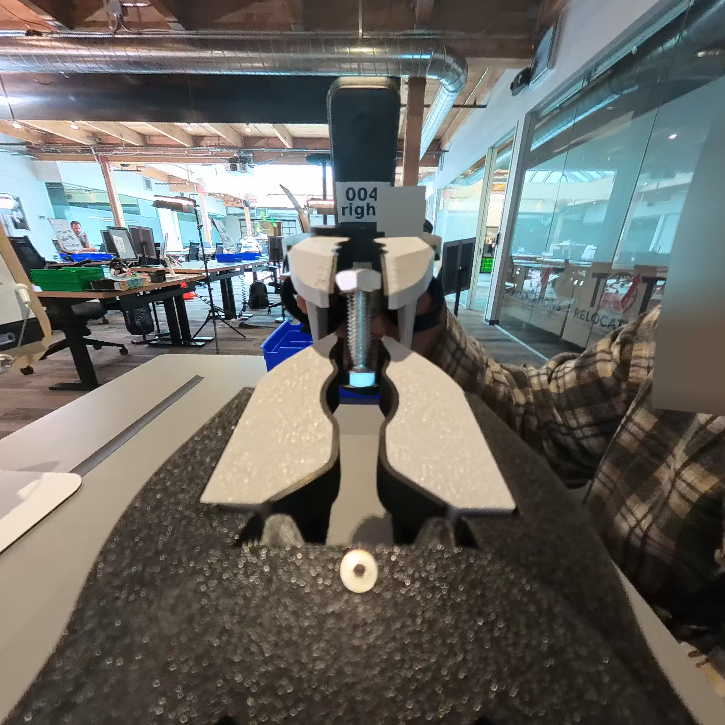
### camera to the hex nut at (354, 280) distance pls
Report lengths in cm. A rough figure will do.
11 cm.

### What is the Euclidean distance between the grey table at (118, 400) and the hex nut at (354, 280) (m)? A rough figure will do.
0.63 m.

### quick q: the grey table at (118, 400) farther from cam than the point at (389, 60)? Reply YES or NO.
NO.

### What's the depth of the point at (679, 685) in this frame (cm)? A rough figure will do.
20 cm.

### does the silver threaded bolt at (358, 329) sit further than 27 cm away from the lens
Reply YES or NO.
NO.

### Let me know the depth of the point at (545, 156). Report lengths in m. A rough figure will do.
3.21 m.

